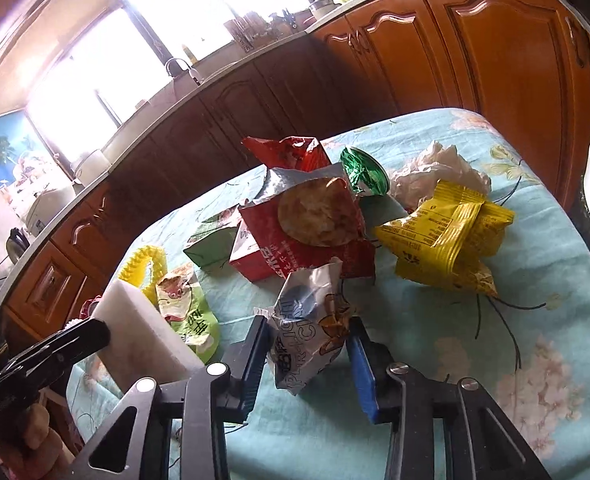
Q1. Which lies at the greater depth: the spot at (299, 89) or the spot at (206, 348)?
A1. It's the spot at (299, 89).

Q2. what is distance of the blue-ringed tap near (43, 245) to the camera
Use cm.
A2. I don't see the blue-ringed tap anywhere in the frame.

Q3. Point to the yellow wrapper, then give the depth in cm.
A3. (448, 240), 8.5 cm

